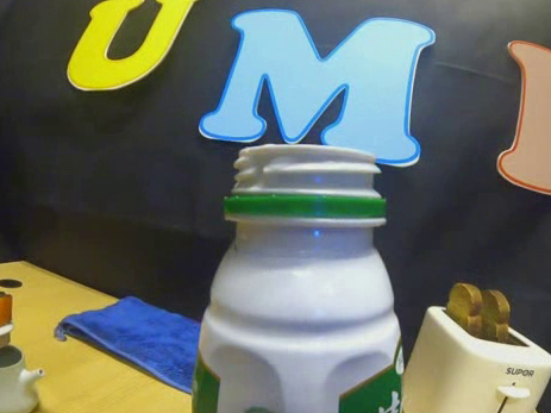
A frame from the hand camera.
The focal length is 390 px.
Q: please estimate depth for the white teapot at (x=0, y=388)
A: 0.232 meters
Q: At what distance from the camera does the spot at (x=91, y=18) appear?
A: 0.705 meters
Q: Is the spot at (x=500, y=100) more distant from the camera than 0.27 meters?
A: Yes
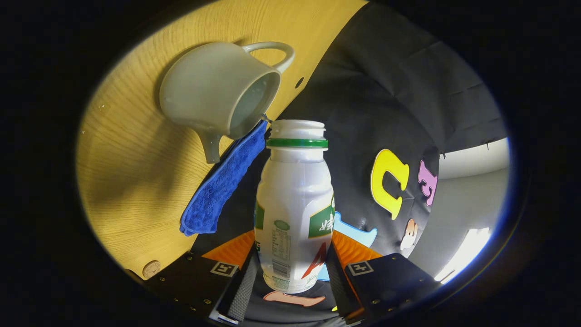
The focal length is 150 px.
Q: please estimate depth for the spot at (x=342, y=256)
A: 0.081 meters
Q: At what distance from the camera does the spot at (x=290, y=144) appear?
A: 0.080 meters
Q: Is the spot at (x=170, y=149) more distant from the camera than 0.11 meters?
A: Yes
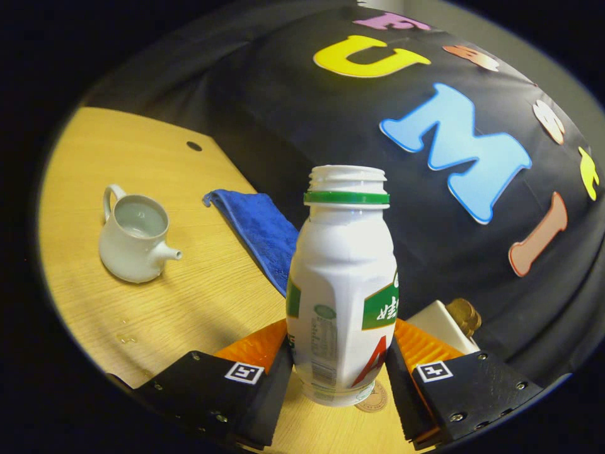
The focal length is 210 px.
Q: please estimate depth for the spot at (x=367, y=281)
A: 0.074 meters
Q: At what distance from the camera does the spot at (x=295, y=93) appear?
A: 0.433 meters
Q: Is the spot at (x=427, y=252) more distant from the camera than 0.78 meters?
A: No
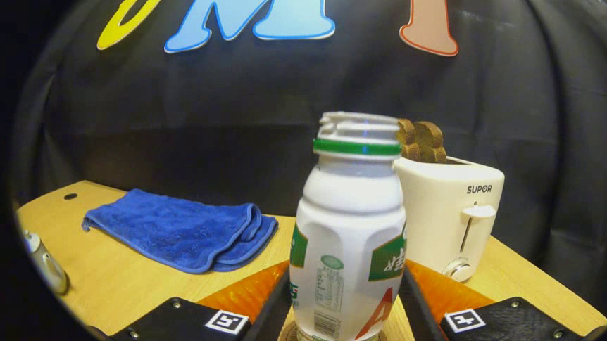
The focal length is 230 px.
Q: please estimate depth for the white toaster at (x=449, y=219)
A: 0.161 meters
Q: At what distance from the camera does the spot at (x=435, y=286) appear?
A: 0.091 meters
Q: Is the spot at (x=251, y=140) more distant from the camera than 0.7 meters?
A: No
